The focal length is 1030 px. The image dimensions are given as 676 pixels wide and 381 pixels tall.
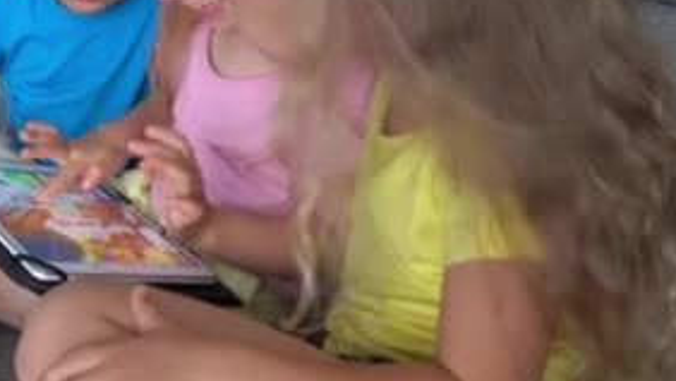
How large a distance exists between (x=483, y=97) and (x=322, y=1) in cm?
11

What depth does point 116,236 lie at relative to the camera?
0.88 meters

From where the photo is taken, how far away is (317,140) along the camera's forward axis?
78cm

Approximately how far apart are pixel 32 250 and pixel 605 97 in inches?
17.1

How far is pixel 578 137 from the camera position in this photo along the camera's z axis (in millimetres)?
648

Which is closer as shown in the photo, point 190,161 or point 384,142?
point 384,142

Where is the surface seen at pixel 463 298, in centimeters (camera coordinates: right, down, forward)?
(8, 7, 65)

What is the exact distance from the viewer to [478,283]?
645 mm

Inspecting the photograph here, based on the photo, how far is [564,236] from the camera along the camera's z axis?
0.65 meters

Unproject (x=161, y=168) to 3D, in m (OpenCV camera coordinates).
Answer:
(-0.15, -0.02, 0.88)

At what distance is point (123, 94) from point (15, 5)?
19 cm

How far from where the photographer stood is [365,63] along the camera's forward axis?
65 cm

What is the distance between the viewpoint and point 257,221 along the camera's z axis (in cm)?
95

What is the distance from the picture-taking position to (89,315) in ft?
2.31

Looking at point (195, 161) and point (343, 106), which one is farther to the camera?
point (195, 161)

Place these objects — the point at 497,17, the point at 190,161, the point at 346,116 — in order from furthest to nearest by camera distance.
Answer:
the point at 190,161
the point at 346,116
the point at 497,17

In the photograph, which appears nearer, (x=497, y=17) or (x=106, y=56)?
(x=497, y=17)

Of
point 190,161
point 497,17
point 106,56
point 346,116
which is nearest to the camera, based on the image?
point 497,17

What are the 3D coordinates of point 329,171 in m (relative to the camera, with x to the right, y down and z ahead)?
(-0.01, -0.02, 0.81)

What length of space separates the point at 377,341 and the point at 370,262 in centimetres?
6

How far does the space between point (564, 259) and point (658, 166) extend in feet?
0.35

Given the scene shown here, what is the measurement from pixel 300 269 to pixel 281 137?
11cm

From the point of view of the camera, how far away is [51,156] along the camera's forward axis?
102 centimetres
